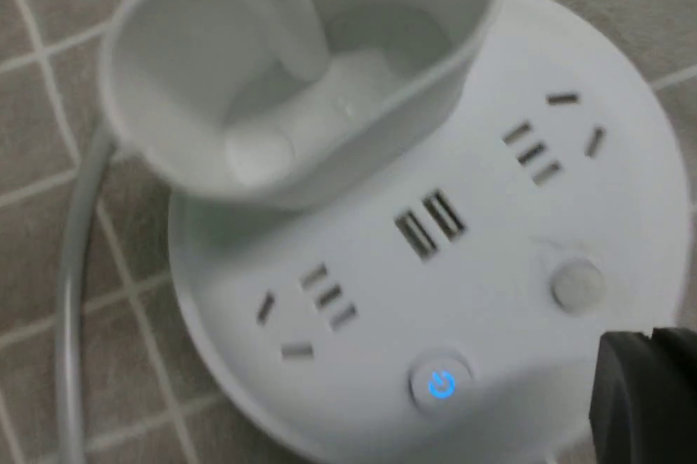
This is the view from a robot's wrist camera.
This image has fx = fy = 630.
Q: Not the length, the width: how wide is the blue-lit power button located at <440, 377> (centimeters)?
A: 1.5 cm.
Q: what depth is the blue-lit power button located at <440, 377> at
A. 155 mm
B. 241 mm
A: A. 155 mm
